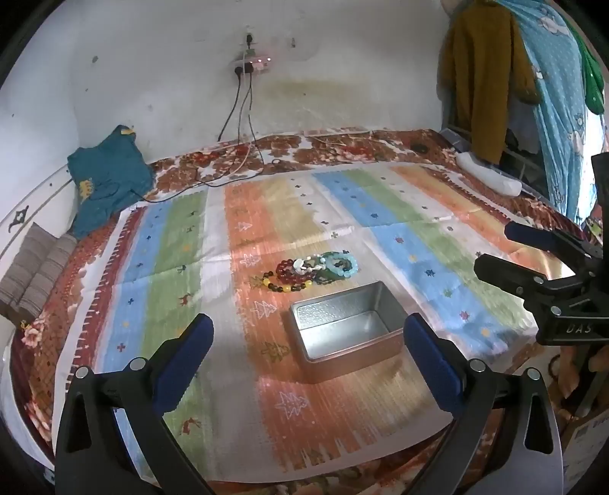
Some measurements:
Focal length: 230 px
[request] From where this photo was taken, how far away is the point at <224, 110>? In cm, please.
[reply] 90.0 cm.
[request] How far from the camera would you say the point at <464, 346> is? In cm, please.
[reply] 27.8 cm.
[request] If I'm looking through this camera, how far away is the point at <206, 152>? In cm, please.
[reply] 95.5 cm.
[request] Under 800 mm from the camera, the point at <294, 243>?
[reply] Yes.
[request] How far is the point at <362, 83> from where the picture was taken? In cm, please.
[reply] 96.2 cm.
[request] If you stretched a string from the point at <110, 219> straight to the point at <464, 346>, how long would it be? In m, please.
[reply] 1.026 m.
